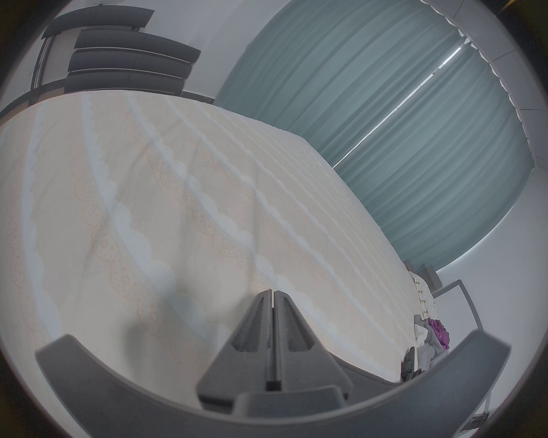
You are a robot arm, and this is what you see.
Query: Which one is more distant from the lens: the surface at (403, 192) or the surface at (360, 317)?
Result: The surface at (403, 192).
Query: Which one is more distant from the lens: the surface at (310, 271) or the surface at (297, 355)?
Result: The surface at (310, 271).
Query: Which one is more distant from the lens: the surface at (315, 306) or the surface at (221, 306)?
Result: The surface at (315, 306).
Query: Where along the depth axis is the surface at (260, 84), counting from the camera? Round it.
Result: Somewhere near 1.27 m.
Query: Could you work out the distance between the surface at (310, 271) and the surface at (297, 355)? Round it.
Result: roughly 0.14 m
